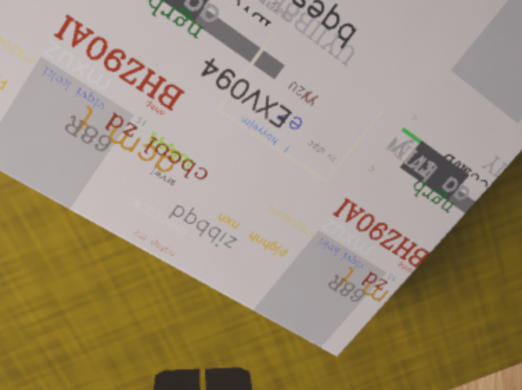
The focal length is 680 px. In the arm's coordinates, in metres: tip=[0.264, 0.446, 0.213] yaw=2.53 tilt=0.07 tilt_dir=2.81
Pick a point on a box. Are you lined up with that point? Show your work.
Box: at (211, 94)
Going straight down, the gripper lands at: (166, 85)
Error right in the image ≈ 0.016 m
Error up in the image ≈ -0.004 m
Image right, in the arm's axes = (cos(yaw), sin(yaw)) = (cos(2.53), sin(2.53)) = (-0.819, 0.574)
Image up, in the arm's axes = (-sin(yaw), cos(yaw)) = (-0.574, -0.819)
Move = error right × image right + error up × image up = 0.016 × (-0.819, 0.574) + (-0.004) × (-0.574, -0.819) = (-0.011, 0.012) m
Goal = tip + move = (0.264, 0.446) + (-0.011, 0.012) = (0.253, 0.458) m
Length of the move = √((-0.011)² + 0.012²) = 0.016 m
Lined up (within 0.02 m)? 0.016 < 0.02, so yes
